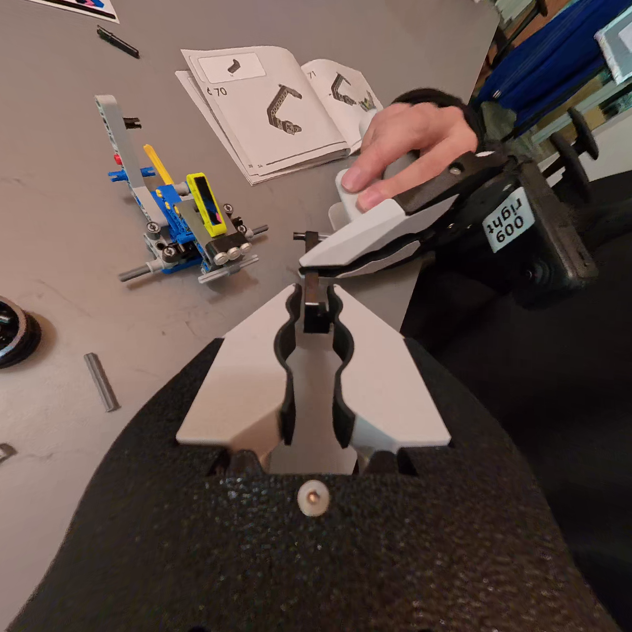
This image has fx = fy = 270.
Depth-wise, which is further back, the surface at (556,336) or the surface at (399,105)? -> The surface at (556,336)
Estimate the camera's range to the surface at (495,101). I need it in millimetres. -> 1982 mm
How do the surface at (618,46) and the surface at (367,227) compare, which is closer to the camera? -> The surface at (367,227)
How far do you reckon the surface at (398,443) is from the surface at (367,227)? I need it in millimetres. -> 119 mm
